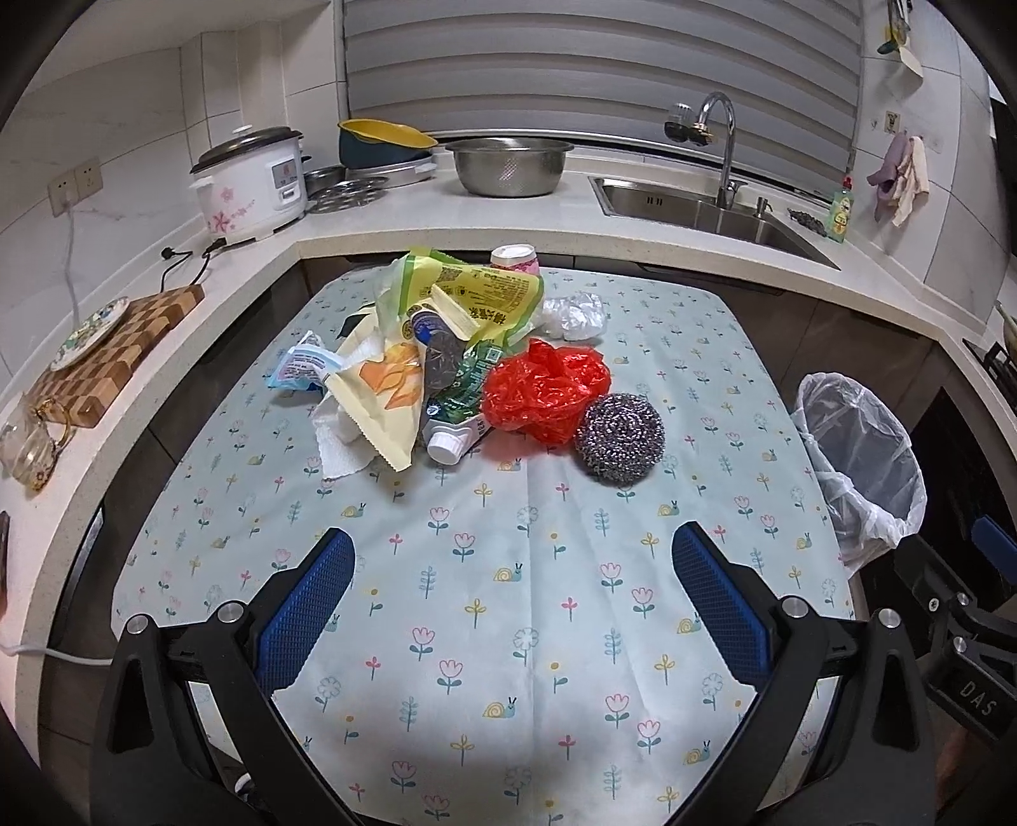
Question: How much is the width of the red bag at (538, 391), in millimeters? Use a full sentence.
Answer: In reality, the red bag at (538, 391) is 81 mm wide.

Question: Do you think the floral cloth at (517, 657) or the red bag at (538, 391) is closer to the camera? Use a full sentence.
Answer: Checking the floral cloth at (517, 657) against the red bag at (538, 391), the one with less depth is the floral cloth.

